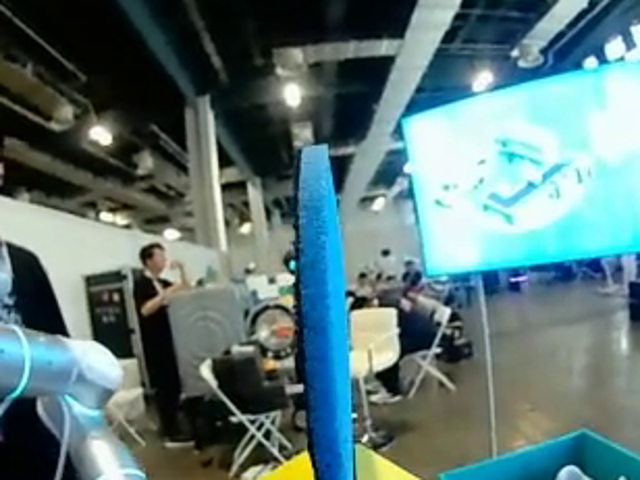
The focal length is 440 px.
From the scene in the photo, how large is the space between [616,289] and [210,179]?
6.43m

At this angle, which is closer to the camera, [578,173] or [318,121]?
[578,173]

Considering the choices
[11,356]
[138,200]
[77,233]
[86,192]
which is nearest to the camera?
[11,356]

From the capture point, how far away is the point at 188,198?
7.31 metres

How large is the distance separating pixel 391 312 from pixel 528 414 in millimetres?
1345

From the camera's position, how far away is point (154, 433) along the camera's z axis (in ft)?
11.92

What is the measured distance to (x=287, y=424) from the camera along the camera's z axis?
3.40 metres

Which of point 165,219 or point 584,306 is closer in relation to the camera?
point 584,306

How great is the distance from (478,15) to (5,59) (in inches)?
237.02

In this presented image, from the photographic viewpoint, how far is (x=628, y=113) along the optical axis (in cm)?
111.5

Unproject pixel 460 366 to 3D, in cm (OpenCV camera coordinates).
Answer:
(154.5, 137.9, 450.2)

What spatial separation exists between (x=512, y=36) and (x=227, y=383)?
19.771ft

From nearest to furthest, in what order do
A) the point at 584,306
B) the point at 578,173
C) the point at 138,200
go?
the point at 578,173, the point at 584,306, the point at 138,200

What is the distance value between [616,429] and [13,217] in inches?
214.50

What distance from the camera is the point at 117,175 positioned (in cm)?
648.5

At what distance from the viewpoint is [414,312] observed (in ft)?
12.74

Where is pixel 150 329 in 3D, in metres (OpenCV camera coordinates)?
(-1.395, 0.704, 3.349)

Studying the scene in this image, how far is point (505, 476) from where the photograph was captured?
2.032 feet

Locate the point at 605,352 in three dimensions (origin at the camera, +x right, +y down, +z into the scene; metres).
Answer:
(3.005, 1.114, 3.786)

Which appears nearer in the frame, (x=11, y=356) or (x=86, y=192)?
(x=11, y=356)

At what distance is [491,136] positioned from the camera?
1.46 metres

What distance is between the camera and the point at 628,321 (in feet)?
15.34

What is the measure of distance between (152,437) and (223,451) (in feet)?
3.09
